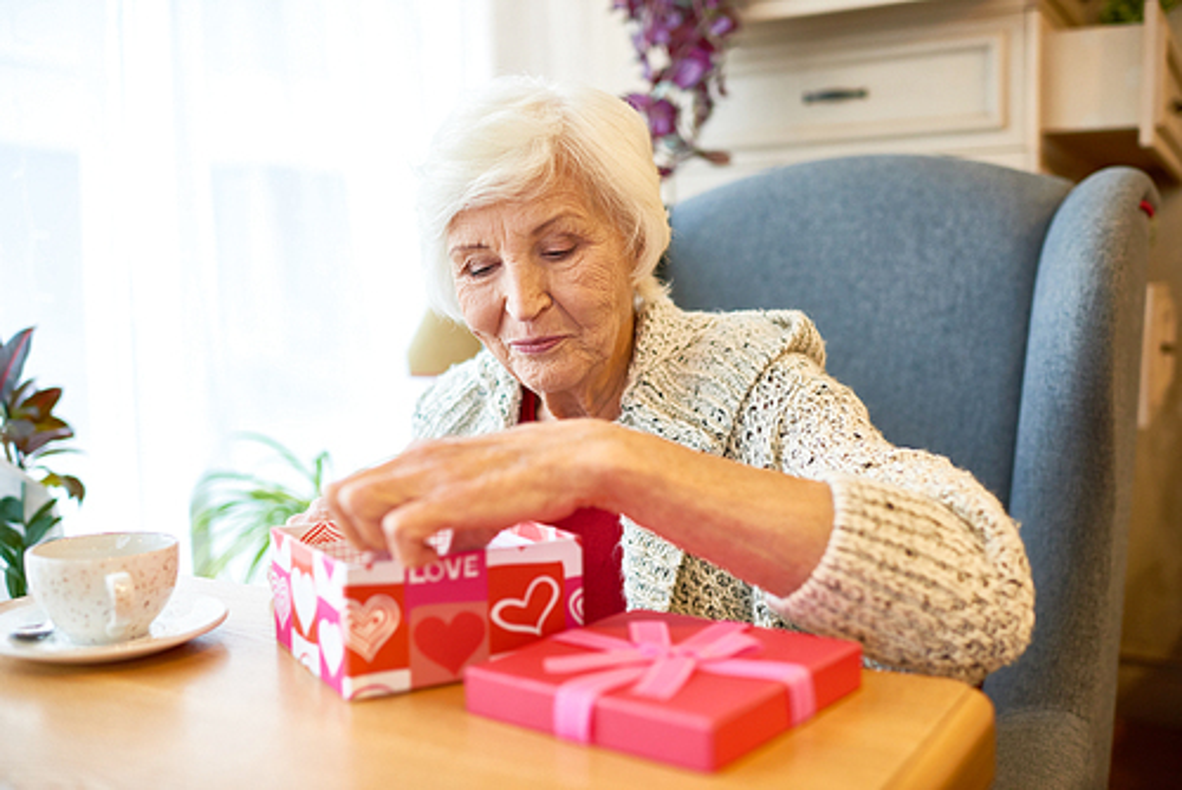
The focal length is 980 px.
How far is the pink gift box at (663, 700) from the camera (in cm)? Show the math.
Edge pixels: (472, 665), (809, 718)
Actual span ≈ 18.9 cm
Apparent span = √((809 - 472)² + (718 - 665)²) = 341 px
Distance from the camera = focal length · actual span / apparent span = 980 · 18.9 / 341 = 54.3 cm
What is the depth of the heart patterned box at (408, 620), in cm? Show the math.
Edge pixels: (273, 611), (585, 611)
Actual span ≈ 20.0 cm
Apparent span = 585 - 273 = 312 px
Distance from the camera = focal length · actual span / apparent span = 980 · 20.0 / 312 = 62.8 cm
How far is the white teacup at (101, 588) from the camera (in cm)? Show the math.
Edge pixels: (26, 576), (178, 576)
Actual span ≈ 10.9 cm
Apparent span = 178 - 26 = 152 px
Distance from the camera = focal length · actual span / apparent span = 980 · 10.9 / 152 = 70.3 cm
